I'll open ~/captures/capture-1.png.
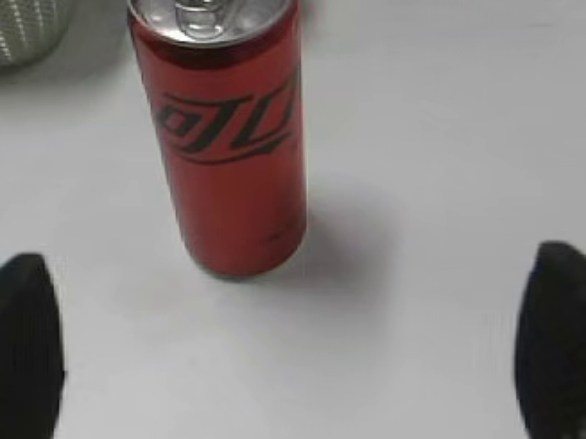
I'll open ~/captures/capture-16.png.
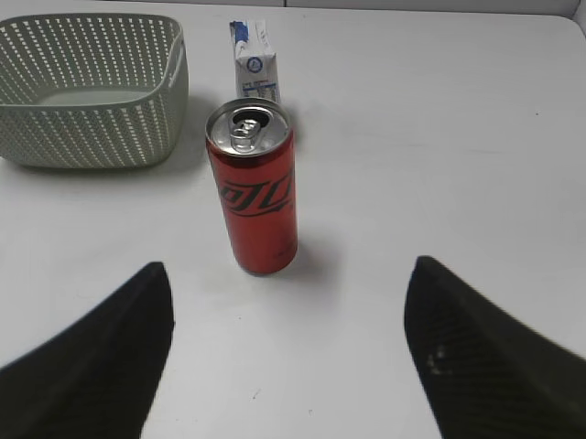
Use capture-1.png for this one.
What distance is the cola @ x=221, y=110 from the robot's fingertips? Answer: My estimate: 16.2 centimetres.
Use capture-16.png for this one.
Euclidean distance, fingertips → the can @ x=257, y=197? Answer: Approximately 16.7 centimetres.
